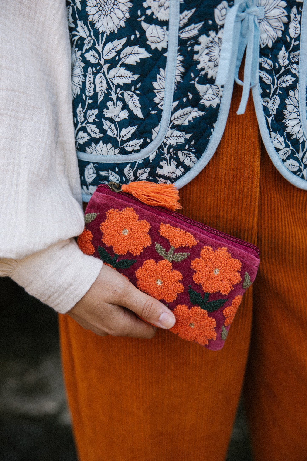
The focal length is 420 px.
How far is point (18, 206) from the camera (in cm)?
37.3
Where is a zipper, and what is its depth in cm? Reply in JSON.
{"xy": [183, 218], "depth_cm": 43.1}
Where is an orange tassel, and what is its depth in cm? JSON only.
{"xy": [154, 193], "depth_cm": 41.8}
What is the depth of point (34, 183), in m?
0.384
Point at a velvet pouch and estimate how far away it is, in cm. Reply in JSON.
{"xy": [173, 262], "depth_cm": 43.5}
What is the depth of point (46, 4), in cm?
39.0
